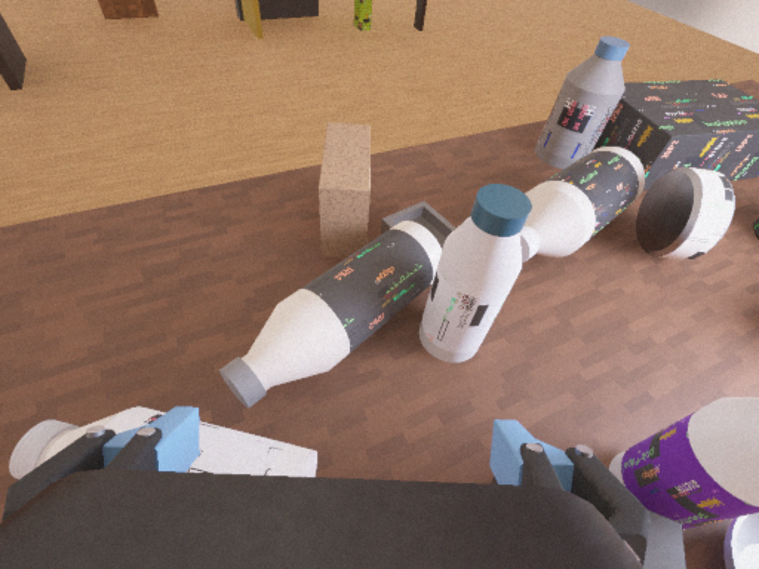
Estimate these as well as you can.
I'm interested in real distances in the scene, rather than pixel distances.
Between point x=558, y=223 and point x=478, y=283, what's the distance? 15.0 centimeters.
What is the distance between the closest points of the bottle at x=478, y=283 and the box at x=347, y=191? 8.1 centimeters.
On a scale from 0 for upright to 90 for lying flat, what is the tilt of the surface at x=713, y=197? 59 degrees.
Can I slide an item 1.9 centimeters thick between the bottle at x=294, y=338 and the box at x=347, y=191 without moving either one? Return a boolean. False
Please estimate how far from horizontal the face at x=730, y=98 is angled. 0 degrees.
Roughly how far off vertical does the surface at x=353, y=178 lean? 90 degrees.
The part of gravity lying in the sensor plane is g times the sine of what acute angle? 40 degrees.
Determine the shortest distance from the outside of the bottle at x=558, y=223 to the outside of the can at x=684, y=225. 0.7 centimeters.
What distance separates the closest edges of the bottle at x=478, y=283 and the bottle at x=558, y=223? 6.5 centimeters.
